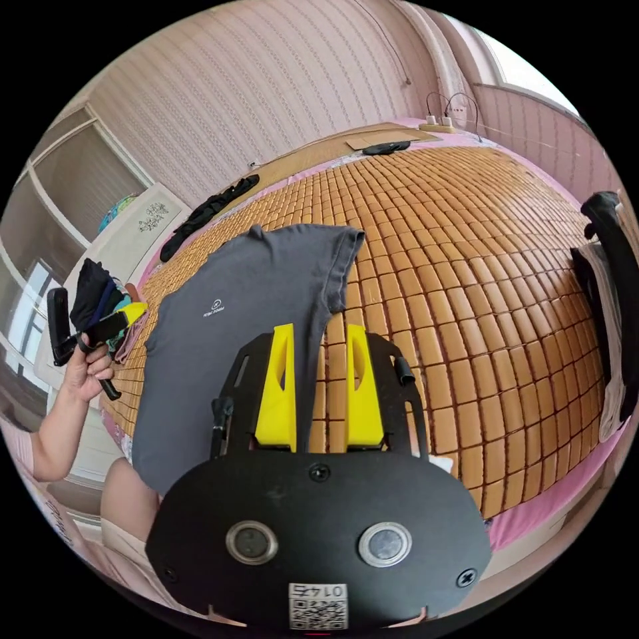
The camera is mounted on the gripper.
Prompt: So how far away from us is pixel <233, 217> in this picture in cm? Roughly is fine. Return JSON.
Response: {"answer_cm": 62}

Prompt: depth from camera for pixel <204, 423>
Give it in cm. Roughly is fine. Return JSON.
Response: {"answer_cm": 22}

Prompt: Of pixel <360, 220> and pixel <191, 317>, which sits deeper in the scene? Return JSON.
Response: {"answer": "pixel <191, 317>"}

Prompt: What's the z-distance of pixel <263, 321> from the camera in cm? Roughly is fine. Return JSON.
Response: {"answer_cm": 27}

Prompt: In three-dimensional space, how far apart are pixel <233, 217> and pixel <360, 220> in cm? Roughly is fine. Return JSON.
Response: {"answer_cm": 58}

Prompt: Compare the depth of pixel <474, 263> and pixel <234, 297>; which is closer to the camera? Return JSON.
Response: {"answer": "pixel <474, 263>"}

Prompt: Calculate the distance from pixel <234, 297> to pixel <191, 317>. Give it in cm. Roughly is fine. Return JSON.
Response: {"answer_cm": 14}

